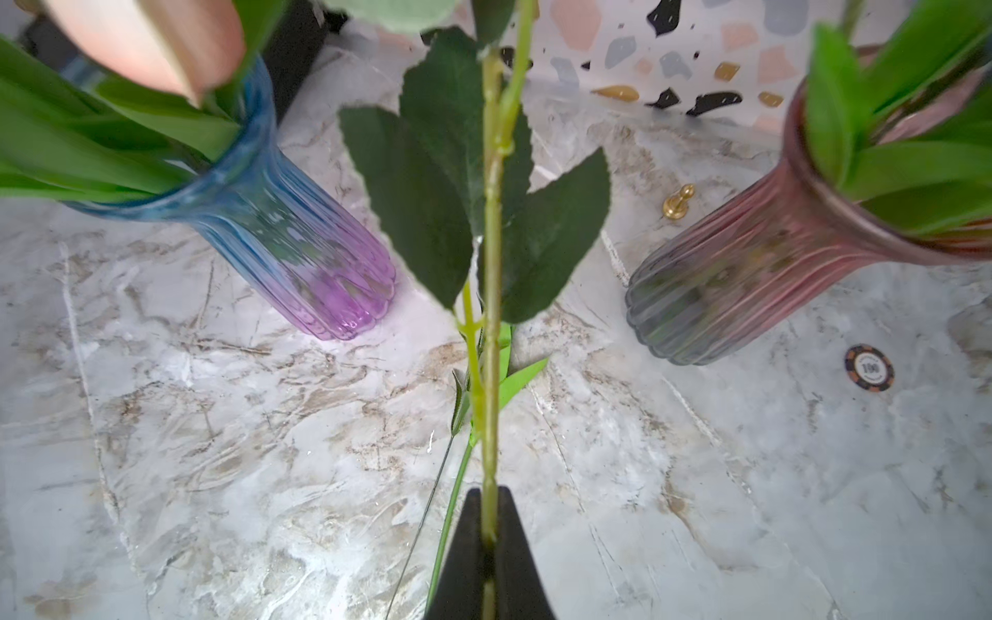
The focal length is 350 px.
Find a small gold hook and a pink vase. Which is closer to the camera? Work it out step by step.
Small gold hook: at (677, 203), depth: about 36.3 cm
Pink vase: at (752, 269), depth: about 20.0 cm
Compare the depths: 20.0 < 36.3
Closer to the camera: pink vase
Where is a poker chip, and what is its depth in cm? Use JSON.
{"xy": [869, 367], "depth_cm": 32.2}
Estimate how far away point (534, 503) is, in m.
0.297
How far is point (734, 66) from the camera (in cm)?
37.6
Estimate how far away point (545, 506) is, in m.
0.296
